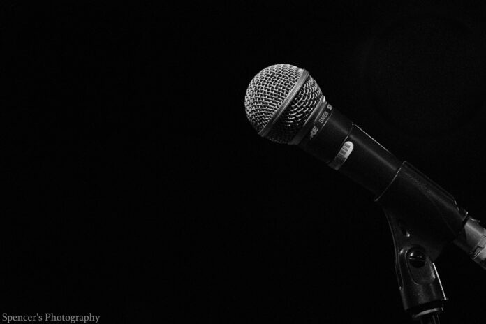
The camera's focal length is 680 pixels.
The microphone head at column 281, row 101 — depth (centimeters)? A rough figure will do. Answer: 43 centimeters
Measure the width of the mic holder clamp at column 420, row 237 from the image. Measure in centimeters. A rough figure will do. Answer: 4 centimeters
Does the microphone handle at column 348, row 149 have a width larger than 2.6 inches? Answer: no
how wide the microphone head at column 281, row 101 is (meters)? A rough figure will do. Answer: 0.05 meters
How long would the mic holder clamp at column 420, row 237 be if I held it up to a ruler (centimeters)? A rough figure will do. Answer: 10 centimeters
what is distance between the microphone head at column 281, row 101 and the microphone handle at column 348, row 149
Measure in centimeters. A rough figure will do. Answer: 5 centimeters
